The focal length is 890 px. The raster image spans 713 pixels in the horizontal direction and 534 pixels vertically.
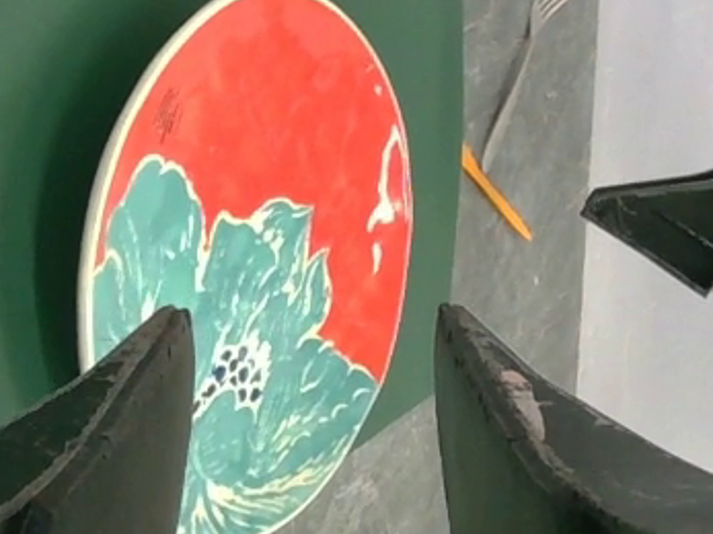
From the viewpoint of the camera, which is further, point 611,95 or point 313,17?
point 611,95

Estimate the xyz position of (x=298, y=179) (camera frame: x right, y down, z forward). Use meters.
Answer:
(-0.025, -0.038, 0.378)

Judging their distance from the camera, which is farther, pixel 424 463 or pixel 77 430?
pixel 424 463

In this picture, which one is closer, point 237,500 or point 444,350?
point 444,350

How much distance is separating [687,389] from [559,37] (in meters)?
0.372

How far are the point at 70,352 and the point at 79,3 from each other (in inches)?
4.46

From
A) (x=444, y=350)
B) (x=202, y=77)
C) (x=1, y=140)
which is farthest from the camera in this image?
(x=202, y=77)

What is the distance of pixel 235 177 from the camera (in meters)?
0.338

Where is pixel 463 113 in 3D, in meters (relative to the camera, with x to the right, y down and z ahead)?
(0.065, -0.095, 0.549)

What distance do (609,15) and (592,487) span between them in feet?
2.712

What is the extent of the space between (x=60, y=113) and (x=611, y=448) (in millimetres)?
228

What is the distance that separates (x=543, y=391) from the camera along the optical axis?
0.106 metres

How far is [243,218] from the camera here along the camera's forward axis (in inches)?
13.68

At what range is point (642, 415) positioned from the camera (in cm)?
89.5

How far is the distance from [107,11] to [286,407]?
0.185 meters

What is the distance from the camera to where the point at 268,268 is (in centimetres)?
36.5

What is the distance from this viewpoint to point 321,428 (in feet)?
1.325

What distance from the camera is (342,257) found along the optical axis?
0.414 meters

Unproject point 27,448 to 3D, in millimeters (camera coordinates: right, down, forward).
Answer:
(-32, 18, 87)

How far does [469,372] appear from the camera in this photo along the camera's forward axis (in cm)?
11.3

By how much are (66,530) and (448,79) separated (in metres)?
0.482

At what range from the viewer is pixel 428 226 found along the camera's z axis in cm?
52.6

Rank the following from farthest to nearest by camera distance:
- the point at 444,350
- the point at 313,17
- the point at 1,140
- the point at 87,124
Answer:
the point at 313,17 → the point at 87,124 → the point at 1,140 → the point at 444,350
